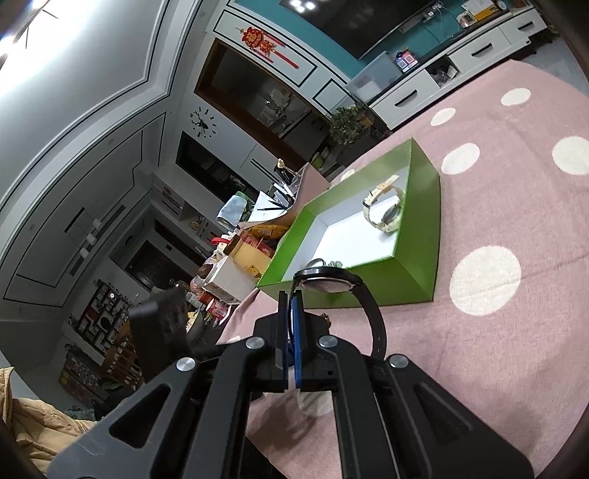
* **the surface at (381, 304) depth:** 22.2 centimeters
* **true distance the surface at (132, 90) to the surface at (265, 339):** 310.0 centimeters
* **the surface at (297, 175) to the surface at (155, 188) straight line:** 434.7 centimeters
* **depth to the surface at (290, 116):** 395.2 centimeters
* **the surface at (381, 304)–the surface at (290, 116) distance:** 446.7 centimeters
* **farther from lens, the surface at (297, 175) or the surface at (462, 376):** the surface at (297, 175)
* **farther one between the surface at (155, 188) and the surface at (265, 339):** the surface at (155, 188)
